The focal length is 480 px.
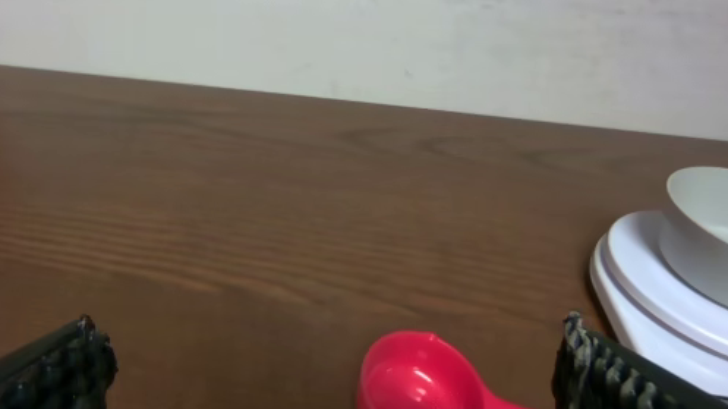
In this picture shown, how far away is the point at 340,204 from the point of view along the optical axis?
0.412 metres

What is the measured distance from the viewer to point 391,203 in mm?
420

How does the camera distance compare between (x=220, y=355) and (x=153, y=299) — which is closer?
(x=220, y=355)

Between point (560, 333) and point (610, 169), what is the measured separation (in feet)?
0.864

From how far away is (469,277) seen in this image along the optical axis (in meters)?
0.352

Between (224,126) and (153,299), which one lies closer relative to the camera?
(153,299)

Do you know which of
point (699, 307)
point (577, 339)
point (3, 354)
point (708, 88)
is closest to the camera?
point (577, 339)

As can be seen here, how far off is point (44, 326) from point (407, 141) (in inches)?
14.58

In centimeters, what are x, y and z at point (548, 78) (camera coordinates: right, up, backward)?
(21.7, 14.9, -56.7)

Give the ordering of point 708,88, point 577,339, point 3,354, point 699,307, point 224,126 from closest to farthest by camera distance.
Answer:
point 577,339 < point 3,354 < point 699,307 < point 224,126 < point 708,88

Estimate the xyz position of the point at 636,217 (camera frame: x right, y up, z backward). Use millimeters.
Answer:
(209, -10, -377)

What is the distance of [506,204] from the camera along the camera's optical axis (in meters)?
0.438

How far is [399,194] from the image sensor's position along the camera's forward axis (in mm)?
434

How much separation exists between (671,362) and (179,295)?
0.299 metres

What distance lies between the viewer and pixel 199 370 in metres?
0.265

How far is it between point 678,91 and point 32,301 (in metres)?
0.676

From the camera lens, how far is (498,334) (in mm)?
311

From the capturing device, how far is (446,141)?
1.736ft

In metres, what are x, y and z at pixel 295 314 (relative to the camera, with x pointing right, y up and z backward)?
(-0.045, -0.070, -0.306)

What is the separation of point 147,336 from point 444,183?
289mm

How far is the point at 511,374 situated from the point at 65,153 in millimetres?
425

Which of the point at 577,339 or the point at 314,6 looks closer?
the point at 577,339

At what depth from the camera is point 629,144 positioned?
0.569 m
